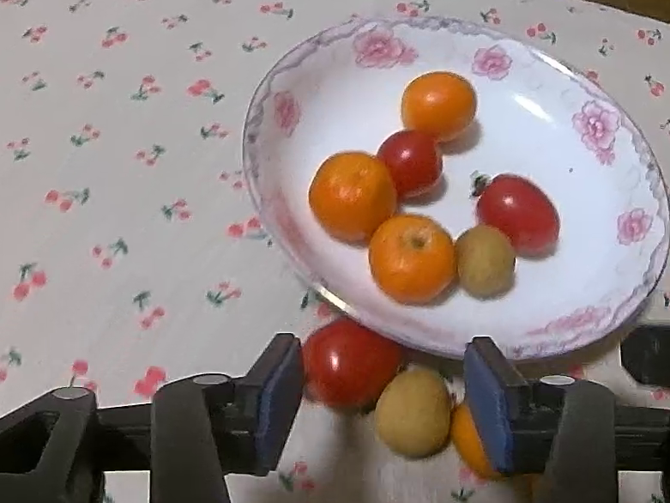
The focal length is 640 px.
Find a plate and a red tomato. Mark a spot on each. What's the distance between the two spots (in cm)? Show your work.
Plate: at (549, 125), depth: about 31.6 cm
Red tomato: at (348, 361), depth: about 20.7 cm
Offset in the image plane: about 13.1 cm
Depth offset = 31.6 - 20.7 = 10.9 cm
Straight-line distance = sqrt(offset in the image plane^2 + depth offset^2) = sqrt(13.1^2 + 10.9^2) = 17.0 cm
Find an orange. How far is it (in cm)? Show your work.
Location: (411, 249)
Edge pixels: (412, 215), (412, 303)
Size in pixels = 303 - 215 = 88 px
True size: about 3.3 cm
Depth = focal length * true size / size in pixels = 640 * 3.3 / 88 = 24.0 cm
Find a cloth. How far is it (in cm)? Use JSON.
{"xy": [44, 218], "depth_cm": 24.0}
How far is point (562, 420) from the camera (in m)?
0.09
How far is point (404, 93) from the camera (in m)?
0.29
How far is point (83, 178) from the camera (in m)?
0.26
